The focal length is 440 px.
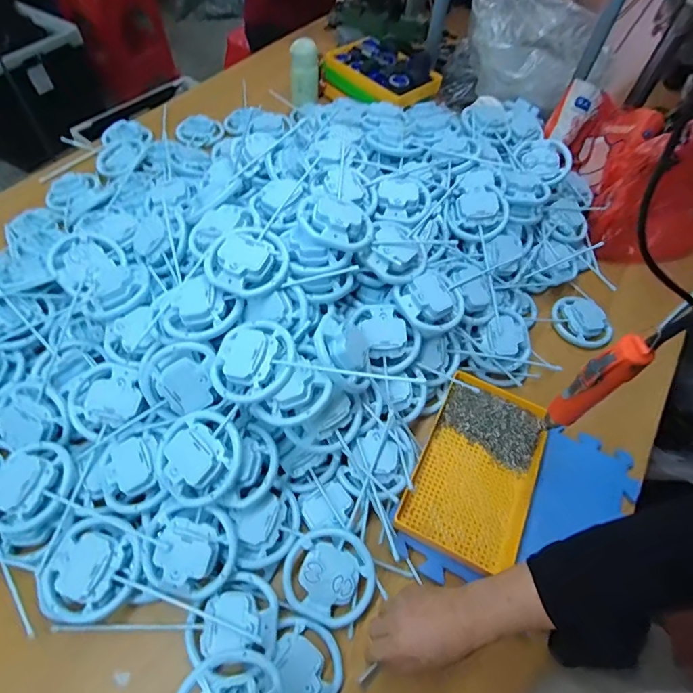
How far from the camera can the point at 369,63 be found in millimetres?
1034

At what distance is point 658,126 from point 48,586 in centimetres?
124.6

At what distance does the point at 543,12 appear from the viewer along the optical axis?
3.387ft

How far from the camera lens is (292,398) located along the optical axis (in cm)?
50.3

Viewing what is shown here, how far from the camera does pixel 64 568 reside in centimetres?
47.9

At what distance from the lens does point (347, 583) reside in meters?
0.52

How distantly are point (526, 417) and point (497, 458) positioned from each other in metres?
0.08

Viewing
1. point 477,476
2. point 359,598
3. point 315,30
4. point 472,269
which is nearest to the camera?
point 359,598

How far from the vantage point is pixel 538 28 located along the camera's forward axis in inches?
40.24

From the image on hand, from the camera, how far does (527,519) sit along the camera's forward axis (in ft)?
1.93

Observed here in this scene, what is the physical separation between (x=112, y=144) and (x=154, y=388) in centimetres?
71.2

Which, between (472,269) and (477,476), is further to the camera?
(472,269)

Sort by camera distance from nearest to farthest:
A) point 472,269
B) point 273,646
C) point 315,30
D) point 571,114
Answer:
1. point 273,646
2. point 472,269
3. point 571,114
4. point 315,30

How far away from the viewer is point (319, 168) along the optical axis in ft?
2.28

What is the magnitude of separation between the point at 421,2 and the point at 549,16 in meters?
0.52

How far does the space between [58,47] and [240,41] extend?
995mm

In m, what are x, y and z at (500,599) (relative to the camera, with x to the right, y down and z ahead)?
(0.145, 0.238, 0.416)

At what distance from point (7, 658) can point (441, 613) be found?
62.7 centimetres

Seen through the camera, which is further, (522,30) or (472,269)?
(522,30)

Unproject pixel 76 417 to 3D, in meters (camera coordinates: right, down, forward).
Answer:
(-0.343, 0.090, 0.561)

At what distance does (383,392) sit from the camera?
1.975 feet

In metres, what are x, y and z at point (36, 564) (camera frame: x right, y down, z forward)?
(-0.358, 0.251, 0.511)

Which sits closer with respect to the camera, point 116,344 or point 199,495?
point 199,495
